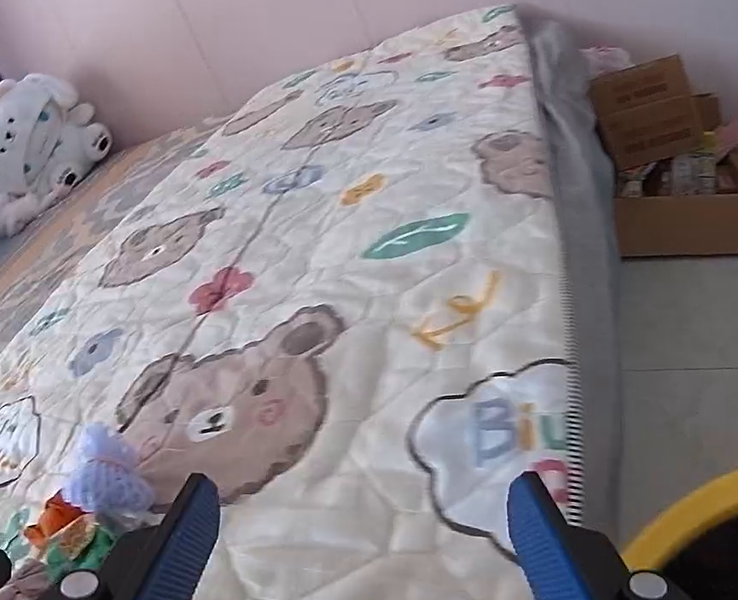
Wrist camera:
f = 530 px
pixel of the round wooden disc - Not in this picture.
